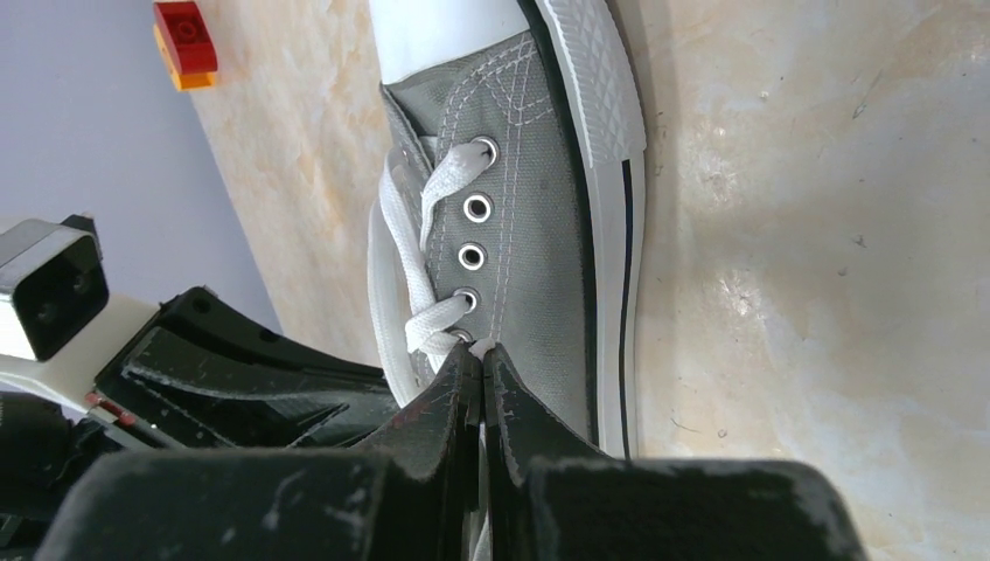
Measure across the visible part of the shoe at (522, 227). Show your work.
Real size ≈ 8.9 cm
Endpoints: (369, 226), (643, 228)
Size in pixels = √((643 − 369)² + (228 − 226)²) = 274 px
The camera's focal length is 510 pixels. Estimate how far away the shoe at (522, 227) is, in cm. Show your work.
Distance from the camera = focal length × real size / size in pixels = 510 × 8.9 / 274 = 16.6 cm
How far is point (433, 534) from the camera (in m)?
0.054
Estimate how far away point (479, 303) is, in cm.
16.6
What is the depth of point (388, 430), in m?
0.083
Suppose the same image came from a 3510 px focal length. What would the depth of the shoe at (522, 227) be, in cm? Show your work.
Distance from the camera = focal length × real size / size in pixels = 3510 × 8.9 / 274 = 114.0 cm
